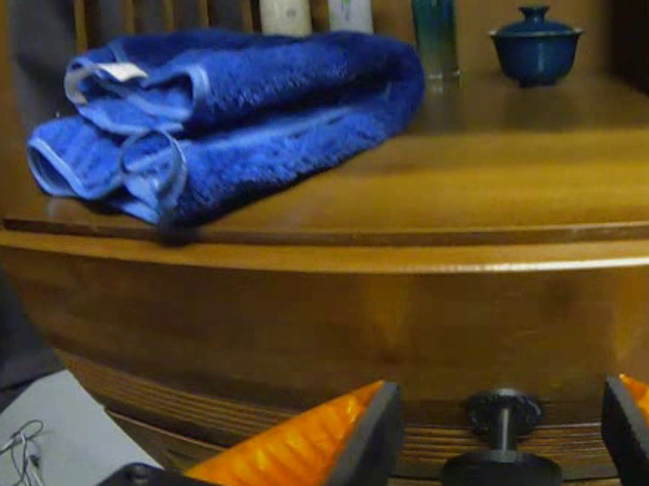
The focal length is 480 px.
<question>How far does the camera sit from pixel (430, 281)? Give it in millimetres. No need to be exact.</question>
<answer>It's 127 millimeters away.</answer>
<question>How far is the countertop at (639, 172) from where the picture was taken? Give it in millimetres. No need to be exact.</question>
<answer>About 144 millimeters.</answer>
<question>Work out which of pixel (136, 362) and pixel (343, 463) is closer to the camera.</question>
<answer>Pixel (343, 463) is closer to the camera.</answer>
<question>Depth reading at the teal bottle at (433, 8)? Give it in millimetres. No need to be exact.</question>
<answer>Roughly 334 millimeters from the viewpoint.</answer>
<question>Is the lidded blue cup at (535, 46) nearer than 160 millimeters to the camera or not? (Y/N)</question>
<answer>N.</answer>
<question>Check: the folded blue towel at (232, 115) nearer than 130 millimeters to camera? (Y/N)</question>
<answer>N.</answer>
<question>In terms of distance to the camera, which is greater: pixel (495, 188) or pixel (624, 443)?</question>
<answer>Probably pixel (495, 188).</answer>
